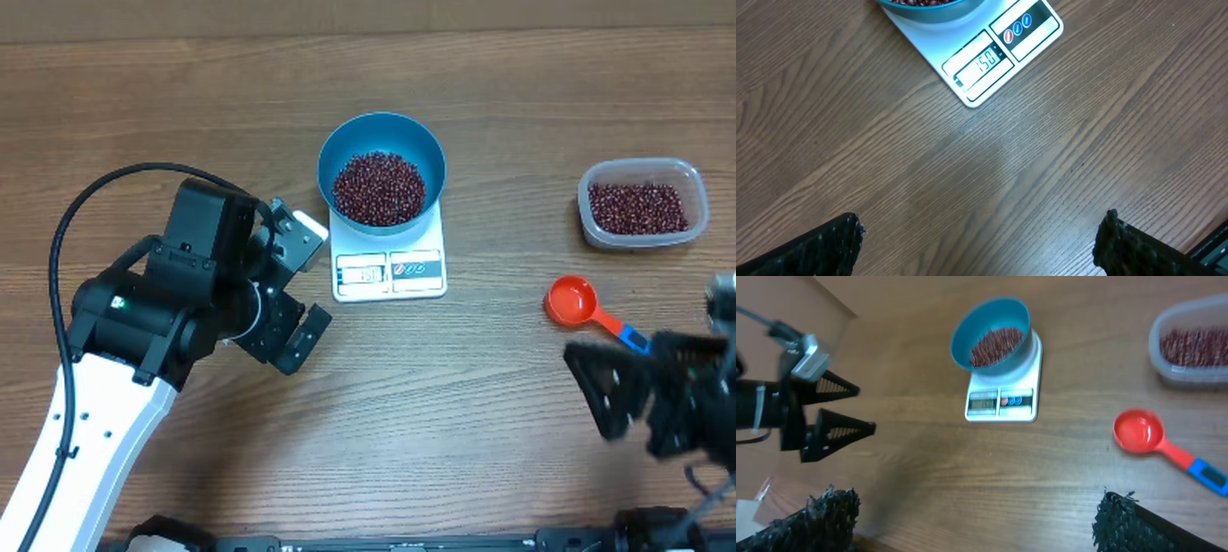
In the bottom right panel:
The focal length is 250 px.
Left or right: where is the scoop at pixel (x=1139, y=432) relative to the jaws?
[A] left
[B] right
B
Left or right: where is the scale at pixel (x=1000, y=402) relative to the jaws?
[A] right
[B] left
A
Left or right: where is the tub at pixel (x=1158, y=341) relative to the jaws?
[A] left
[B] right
B
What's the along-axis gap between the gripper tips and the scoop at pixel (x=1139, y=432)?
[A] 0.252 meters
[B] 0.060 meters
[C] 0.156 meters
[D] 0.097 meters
A
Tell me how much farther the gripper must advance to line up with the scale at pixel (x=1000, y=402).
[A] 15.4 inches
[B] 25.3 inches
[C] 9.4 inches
A
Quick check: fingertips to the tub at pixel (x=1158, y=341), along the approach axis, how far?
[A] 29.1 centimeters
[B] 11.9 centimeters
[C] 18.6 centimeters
A
